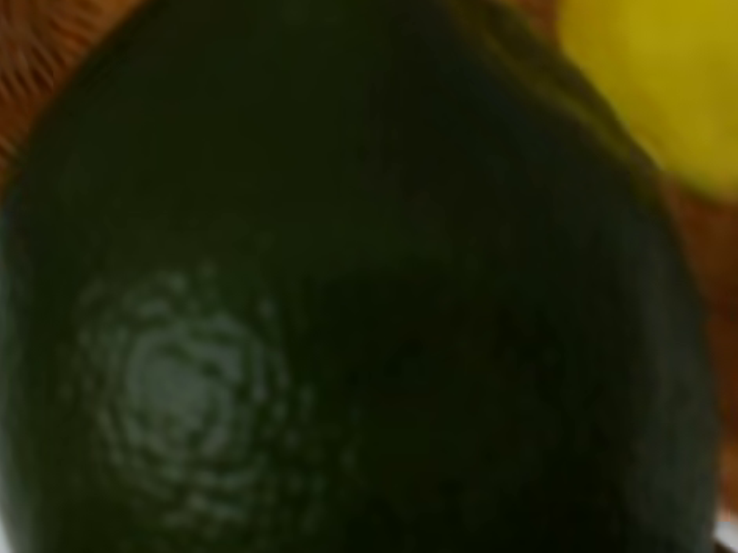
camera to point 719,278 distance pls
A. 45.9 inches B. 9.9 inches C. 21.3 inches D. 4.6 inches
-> B.
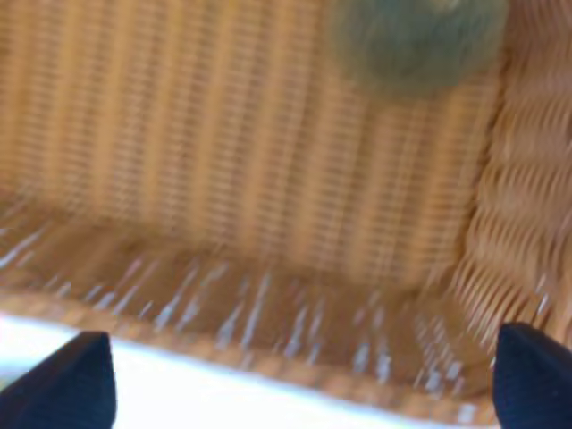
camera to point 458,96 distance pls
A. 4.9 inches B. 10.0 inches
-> B.
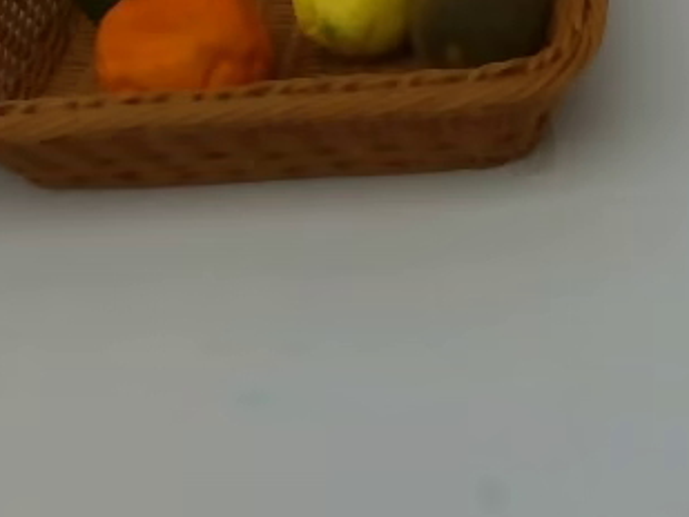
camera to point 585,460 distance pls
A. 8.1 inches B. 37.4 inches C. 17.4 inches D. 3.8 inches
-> C.
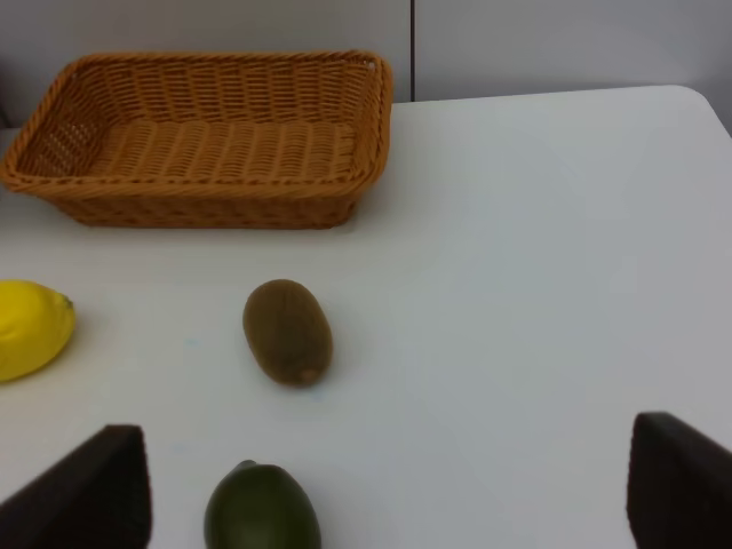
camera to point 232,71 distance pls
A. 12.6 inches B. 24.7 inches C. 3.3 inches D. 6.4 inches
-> B.
